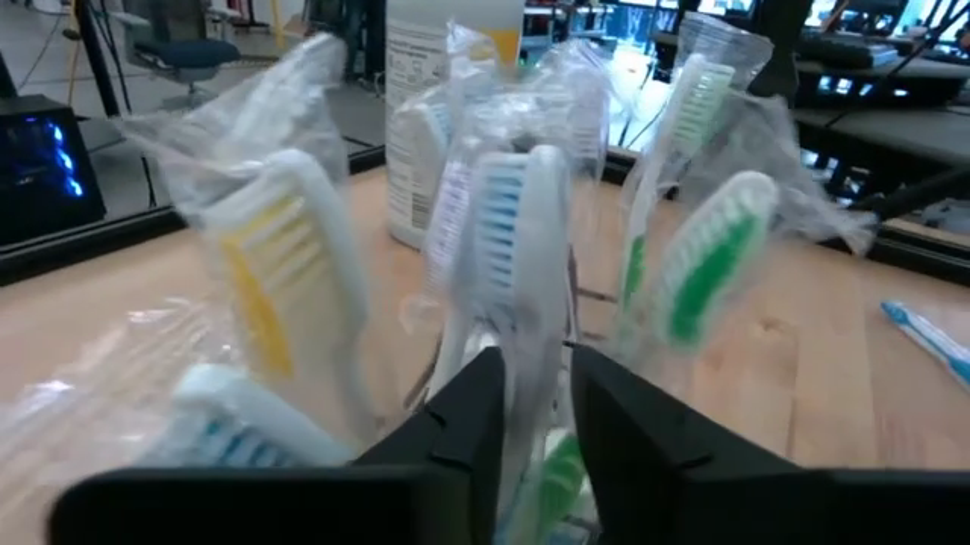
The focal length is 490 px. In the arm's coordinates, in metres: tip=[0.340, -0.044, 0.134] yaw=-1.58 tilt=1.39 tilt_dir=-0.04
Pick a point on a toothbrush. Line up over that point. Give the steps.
Toothbrush: pixel (941, 345)
Where the gripper would land: (534, 362)
Gap right in the picture ≈ 0.362 m
Gap up in the picture ≈ 0.214 m
Picture right, in the arm's axes = (cos(yaw), sin(yaw)) = (cos(-1.58), sin(-1.58)) = (-0.009, -1.000)
Picture up, in the arm's axes = (-sin(yaw), cos(yaw)) = (1.000, -0.009)
Move = gap right × picture right + gap up × picture up = 0.362 × (-0.009, -1.000) + 0.214 × (1.000, -0.009) = (0.211, -0.364) m
New position = tip + move = (0.340, -0.044) + (0.211, -0.364) = (0.551, -0.408) m
Distance to move = √(0.211² + (-0.364)²) = 0.421 m
Lined up before moving (within 0.02 m)? 0.421 ≥ 0.02, so no
